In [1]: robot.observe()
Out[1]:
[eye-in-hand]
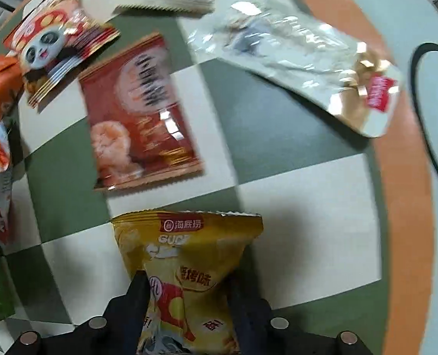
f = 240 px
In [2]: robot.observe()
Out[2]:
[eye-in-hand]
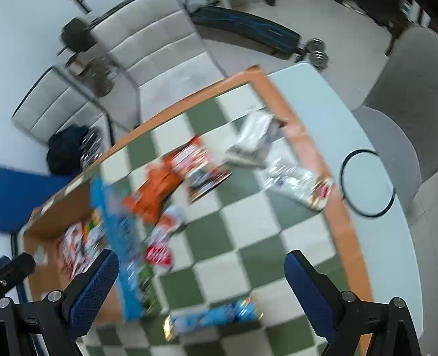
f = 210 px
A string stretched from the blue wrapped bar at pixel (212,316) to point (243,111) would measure 0.376m.
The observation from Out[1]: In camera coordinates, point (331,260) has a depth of 0.121m.
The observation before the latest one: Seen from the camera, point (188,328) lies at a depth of 0.098m.
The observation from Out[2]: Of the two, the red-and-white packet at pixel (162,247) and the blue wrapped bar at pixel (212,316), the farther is the red-and-white packet.
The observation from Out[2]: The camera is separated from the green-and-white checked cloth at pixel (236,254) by 0.326m.
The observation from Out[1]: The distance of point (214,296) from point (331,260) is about 0.071m.
